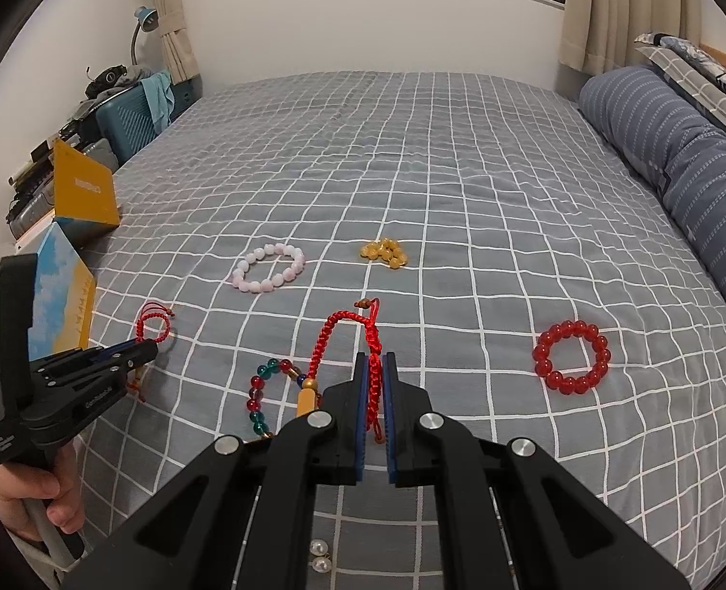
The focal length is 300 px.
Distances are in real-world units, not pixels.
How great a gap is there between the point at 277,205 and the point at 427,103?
56.7 cm

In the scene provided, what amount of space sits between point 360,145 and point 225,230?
1.028ft

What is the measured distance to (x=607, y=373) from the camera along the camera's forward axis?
0.605 feet

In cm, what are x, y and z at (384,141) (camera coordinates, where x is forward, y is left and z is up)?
(52.0, -4.0, 29.9)

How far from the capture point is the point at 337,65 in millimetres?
842

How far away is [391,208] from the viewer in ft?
1.177

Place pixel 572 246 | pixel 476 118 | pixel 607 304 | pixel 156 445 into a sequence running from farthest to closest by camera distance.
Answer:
1. pixel 476 118
2. pixel 572 246
3. pixel 607 304
4. pixel 156 445

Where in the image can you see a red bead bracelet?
[572, 357]

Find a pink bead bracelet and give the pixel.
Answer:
[270,270]

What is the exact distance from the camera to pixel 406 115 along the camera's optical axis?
2.042 ft

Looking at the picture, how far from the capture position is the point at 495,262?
280 millimetres

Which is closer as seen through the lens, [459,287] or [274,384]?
[274,384]

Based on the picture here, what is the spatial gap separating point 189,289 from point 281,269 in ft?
0.353

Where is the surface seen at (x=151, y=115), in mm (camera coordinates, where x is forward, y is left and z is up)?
(736, 803, 659)

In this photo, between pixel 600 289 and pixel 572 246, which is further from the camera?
pixel 572 246

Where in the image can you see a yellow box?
(83, 194)

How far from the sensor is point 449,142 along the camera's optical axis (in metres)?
0.515

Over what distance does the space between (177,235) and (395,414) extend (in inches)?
15.84

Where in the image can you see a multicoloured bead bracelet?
(265,395)

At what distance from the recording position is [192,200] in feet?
1.398

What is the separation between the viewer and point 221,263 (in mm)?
305
